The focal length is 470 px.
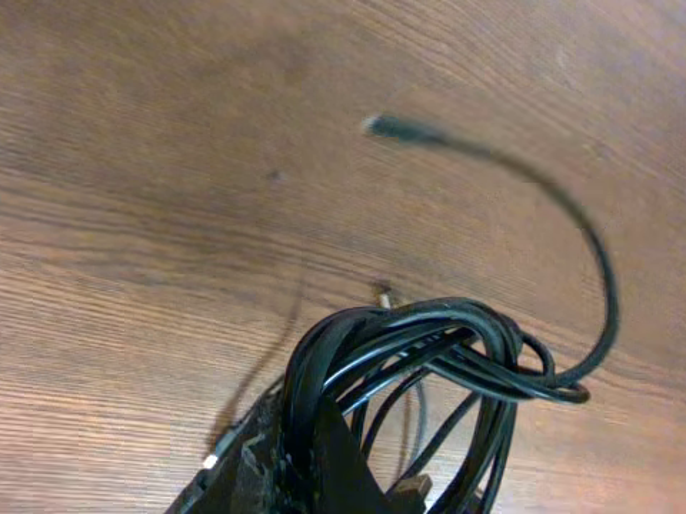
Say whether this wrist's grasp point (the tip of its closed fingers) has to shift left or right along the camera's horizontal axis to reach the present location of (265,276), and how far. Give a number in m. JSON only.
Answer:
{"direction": "left", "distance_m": 0.033}

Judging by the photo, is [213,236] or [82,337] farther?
[213,236]

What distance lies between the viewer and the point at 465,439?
0.308 meters

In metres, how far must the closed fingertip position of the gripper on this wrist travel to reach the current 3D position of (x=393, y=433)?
0.202

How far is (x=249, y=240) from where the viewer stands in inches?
9.26

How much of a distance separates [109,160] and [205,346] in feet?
0.322

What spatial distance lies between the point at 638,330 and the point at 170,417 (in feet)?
1.219

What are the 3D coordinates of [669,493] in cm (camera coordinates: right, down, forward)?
(28.3, 20.6, 42.2)

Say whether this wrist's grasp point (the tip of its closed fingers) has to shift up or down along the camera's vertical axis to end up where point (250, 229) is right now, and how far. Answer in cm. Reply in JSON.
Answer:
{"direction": "up", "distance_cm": 4.8}

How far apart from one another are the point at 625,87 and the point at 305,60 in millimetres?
282

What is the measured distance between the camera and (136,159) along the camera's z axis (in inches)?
8.21

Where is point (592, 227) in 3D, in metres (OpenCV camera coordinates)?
(0.189, -0.022, 0.367)

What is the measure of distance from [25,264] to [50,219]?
0.022 metres

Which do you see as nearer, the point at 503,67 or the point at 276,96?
the point at 276,96

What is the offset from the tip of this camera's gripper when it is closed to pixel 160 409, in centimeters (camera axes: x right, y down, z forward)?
(-7.9, 3.9, 12.0)

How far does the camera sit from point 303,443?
78 millimetres

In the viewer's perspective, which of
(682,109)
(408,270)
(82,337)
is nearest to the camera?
(82,337)

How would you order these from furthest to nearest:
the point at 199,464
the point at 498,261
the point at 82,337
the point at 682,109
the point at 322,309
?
the point at 682,109 → the point at 498,261 → the point at 322,309 → the point at 199,464 → the point at 82,337

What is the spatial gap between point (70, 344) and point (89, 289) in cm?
2.6

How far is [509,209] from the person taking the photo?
12.76 inches

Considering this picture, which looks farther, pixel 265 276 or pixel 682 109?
pixel 682 109

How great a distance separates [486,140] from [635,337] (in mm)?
218

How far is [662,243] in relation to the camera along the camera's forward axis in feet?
1.354

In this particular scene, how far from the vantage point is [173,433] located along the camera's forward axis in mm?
217

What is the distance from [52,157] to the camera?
192 mm

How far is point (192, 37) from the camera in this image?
0.220m

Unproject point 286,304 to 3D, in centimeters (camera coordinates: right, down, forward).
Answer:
(-3.0, 2.5, 24.5)
